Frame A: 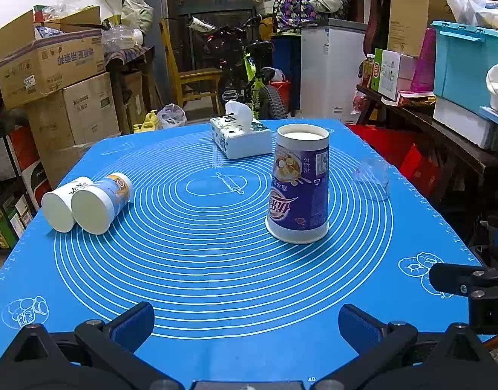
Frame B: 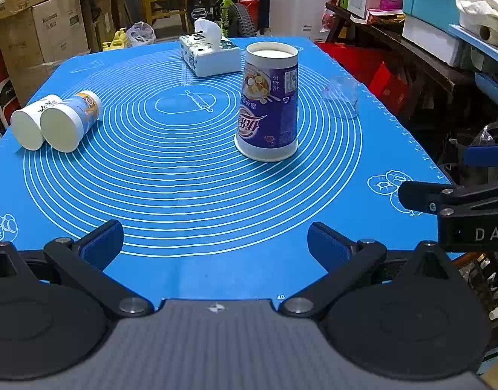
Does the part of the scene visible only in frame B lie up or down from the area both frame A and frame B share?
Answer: Down
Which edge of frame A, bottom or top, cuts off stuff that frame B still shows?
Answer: Bottom
